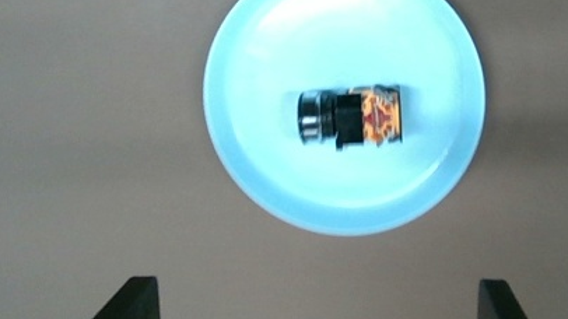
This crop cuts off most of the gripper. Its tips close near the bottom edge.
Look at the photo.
Which is closer to your fingertips, the light blue plate at pixel <249, 42> or the orange switch at pixel <351, 118>?
The closer one is the orange switch.
